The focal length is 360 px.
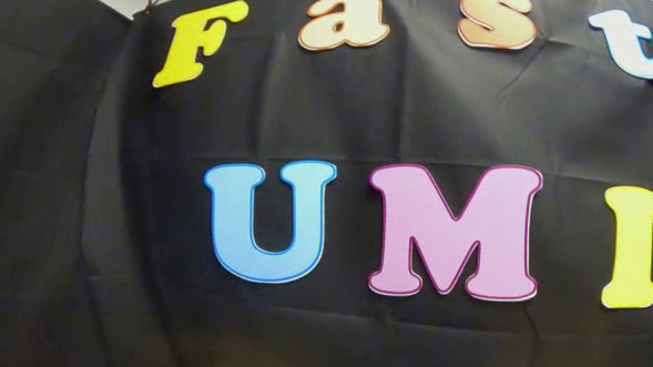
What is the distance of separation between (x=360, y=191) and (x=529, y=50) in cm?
56.8

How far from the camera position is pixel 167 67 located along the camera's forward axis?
0.924 meters

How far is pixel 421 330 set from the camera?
0.695 metres

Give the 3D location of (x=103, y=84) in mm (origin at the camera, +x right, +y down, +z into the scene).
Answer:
(-660, -355, 859)

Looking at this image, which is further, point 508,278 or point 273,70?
point 273,70

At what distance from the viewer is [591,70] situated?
65.7 cm

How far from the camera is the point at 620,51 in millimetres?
638

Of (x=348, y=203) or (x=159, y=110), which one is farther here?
(x=159, y=110)

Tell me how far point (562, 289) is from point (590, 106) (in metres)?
0.490

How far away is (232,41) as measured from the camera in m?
0.922

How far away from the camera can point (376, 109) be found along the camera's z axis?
789mm

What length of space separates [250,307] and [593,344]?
845 mm

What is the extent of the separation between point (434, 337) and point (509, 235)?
30.5 centimetres

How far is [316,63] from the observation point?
848 millimetres

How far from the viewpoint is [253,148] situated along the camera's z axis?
0.857 metres

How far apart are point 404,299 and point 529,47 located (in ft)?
2.455

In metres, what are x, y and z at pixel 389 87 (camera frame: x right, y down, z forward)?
(0.136, -0.256, 0.788)

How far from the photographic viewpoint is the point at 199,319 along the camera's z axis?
33.95 inches

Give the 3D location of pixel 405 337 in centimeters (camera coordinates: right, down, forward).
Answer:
(16.8, 38.4, 70.4)

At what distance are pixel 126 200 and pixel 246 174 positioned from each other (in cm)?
38.8
